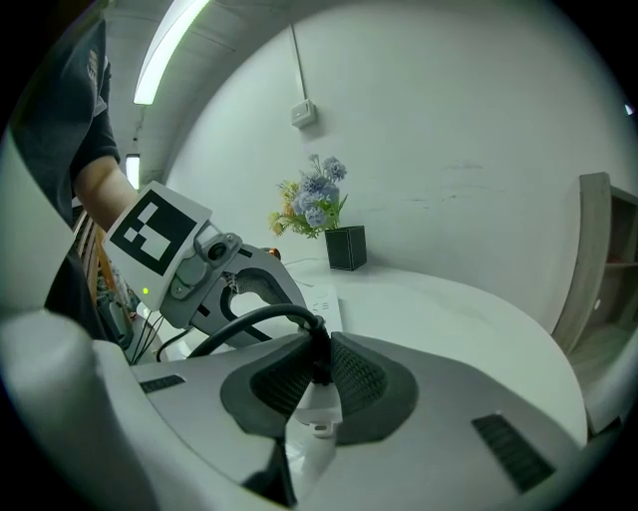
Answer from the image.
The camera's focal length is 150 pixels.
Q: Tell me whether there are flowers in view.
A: Yes, there are flowers.
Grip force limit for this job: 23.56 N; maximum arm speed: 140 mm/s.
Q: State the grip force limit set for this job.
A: The grip force limit is 23.56 N.
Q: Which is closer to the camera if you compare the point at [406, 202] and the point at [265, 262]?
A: the point at [265, 262]
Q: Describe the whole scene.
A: A gripper holds a white connector with a black cable above a white table with a rounded edge. Blue and yellow flowers in a dark pot stand near a pale wall, and a shelf is at the right. At the left, a person in dark clothing is beside another handheld device bearing a black-and-white square marker.
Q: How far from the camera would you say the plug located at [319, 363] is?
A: approx. 109 millimetres
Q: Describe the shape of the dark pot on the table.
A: It is boxy, with flat sides and straight edges.
